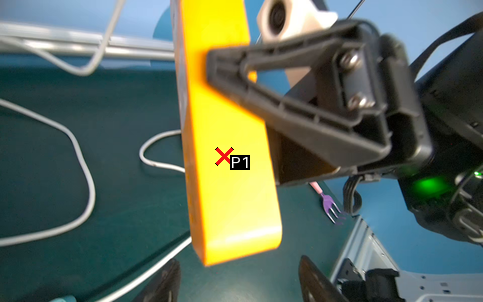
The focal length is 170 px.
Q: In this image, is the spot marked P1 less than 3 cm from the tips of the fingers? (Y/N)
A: N
